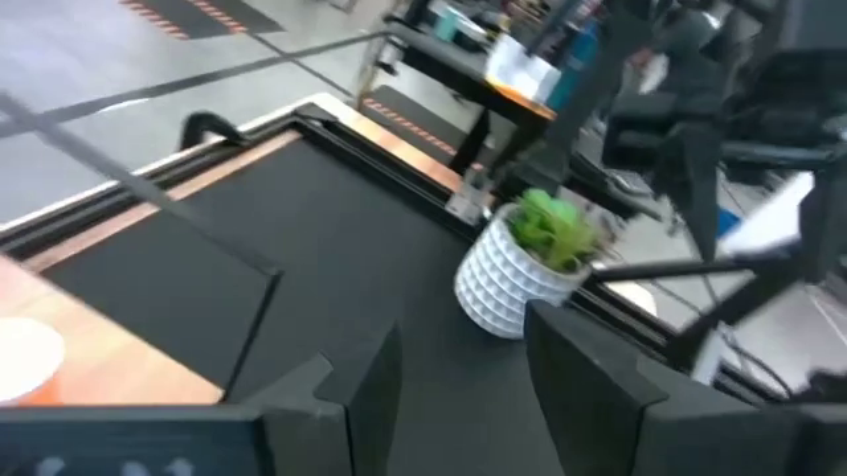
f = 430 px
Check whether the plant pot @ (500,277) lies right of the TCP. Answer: yes
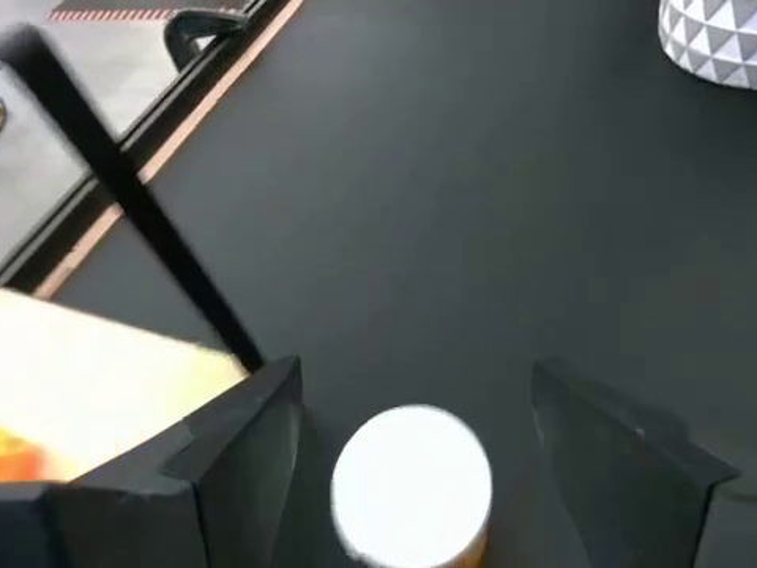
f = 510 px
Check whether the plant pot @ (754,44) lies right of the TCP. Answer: yes
